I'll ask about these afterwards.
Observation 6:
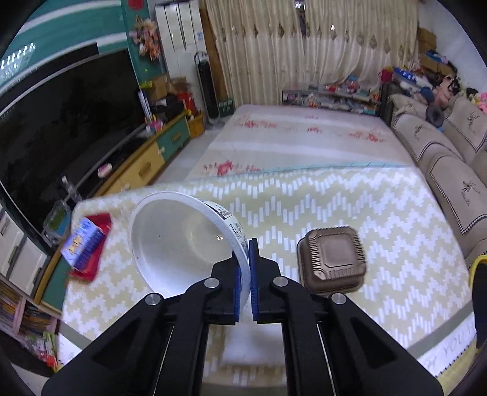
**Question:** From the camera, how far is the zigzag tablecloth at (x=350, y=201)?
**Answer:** 20.0 cm

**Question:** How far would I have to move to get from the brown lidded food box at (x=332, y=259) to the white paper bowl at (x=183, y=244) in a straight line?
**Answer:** 12.3 cm

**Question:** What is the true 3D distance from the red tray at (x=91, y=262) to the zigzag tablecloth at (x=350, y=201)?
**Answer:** 35.3 cm

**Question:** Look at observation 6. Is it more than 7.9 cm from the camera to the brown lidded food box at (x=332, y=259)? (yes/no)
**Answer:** yes

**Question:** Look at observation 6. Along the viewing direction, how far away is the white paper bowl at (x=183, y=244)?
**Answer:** 12.3 cm

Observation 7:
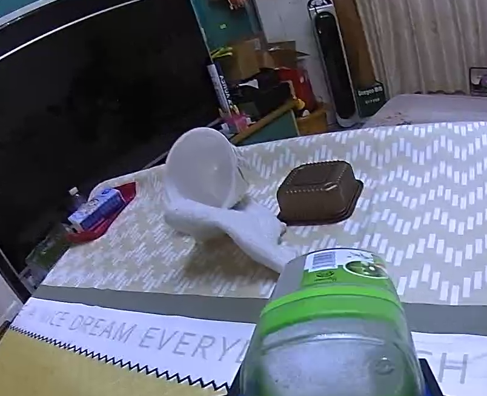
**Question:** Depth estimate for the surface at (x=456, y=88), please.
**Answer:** 235.4 cm

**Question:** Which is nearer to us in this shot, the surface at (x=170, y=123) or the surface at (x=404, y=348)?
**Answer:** the surface at (x=404, y=348)

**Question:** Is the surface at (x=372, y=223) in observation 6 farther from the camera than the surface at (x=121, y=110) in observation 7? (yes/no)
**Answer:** no

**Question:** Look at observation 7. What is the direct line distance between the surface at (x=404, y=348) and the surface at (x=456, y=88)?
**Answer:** 285.3 cm

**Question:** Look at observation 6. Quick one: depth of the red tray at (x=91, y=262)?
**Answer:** 19.0 cm

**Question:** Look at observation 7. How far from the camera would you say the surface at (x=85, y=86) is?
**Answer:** 158.6 cm

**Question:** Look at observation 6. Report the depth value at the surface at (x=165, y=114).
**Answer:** 152.0 cm

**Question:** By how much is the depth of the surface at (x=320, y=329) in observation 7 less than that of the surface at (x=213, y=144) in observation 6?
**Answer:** 139.8 cm

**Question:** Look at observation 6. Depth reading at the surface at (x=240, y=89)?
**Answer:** 229.8 cm

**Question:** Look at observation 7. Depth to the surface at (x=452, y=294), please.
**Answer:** 19.4 cm

